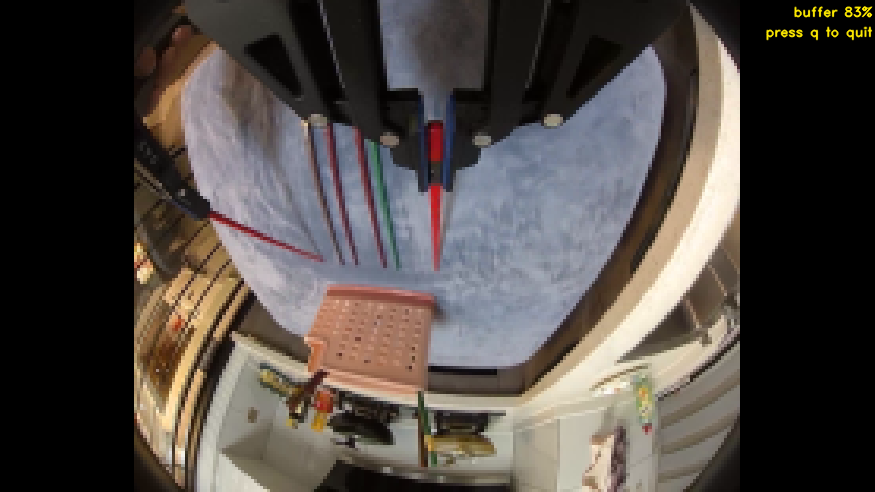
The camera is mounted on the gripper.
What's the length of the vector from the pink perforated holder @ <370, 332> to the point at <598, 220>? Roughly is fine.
approx 33 centimeters
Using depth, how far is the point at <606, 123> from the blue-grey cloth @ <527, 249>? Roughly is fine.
18 centimeters
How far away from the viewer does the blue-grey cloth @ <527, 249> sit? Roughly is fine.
Roughly 27 centimeters.
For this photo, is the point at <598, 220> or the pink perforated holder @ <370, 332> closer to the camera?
That would be the point at <598, 220>.
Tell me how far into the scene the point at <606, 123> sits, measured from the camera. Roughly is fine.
The camera is 16 centimeters from the point at <606, 123>.
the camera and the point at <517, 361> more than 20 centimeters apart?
Yes.
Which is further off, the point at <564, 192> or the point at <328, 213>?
My answer is the point at <328, 213>.
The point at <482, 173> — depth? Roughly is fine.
The depth is 22 centimeters.
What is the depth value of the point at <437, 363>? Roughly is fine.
The depth is 53 centimeters.
